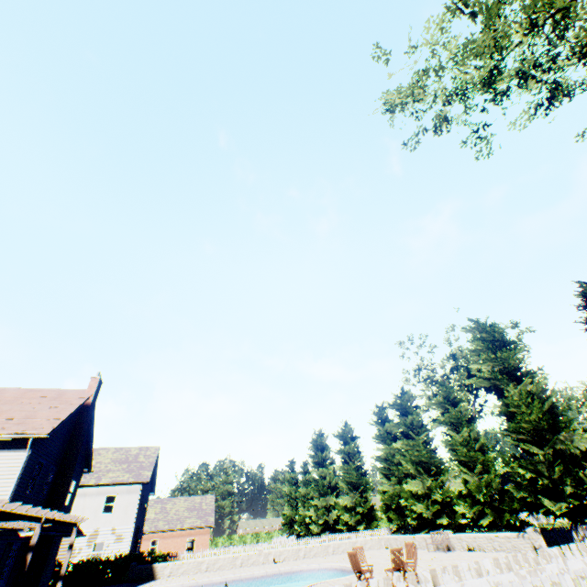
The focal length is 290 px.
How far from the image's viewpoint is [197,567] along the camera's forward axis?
21297 mm

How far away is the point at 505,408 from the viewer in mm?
18438

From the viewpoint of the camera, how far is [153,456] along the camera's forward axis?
34438 mm

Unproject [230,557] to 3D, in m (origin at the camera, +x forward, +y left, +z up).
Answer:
(22.14, 4.74, -19.89)

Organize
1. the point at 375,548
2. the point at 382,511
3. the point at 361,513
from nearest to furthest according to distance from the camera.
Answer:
the point at 375,548 → the point at 382,511 → the point at 361,513

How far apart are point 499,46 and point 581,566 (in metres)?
13.4

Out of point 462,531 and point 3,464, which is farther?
point 462,531

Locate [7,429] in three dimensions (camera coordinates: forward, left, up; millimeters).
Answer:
(15430, 15020, -7160)

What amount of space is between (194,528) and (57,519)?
42.2 meters

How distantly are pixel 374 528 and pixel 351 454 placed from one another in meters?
7.43

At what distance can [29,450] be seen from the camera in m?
15.0

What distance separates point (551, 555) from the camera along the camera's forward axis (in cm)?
501

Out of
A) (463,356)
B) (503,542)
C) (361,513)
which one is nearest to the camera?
(503,542)

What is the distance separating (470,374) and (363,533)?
2128 cm

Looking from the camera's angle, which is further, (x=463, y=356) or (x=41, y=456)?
(x=463, y=356)

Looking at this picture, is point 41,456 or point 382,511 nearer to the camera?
point 41,456

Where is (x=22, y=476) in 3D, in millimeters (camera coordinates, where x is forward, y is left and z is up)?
(14508, 13397, -9045)

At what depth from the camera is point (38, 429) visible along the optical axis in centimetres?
1577

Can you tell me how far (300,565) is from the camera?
19.2m

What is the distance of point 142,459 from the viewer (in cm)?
3347

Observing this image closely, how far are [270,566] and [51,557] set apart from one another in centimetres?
1431

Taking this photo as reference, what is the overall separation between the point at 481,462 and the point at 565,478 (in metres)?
5.76

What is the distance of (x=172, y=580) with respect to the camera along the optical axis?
1908cm
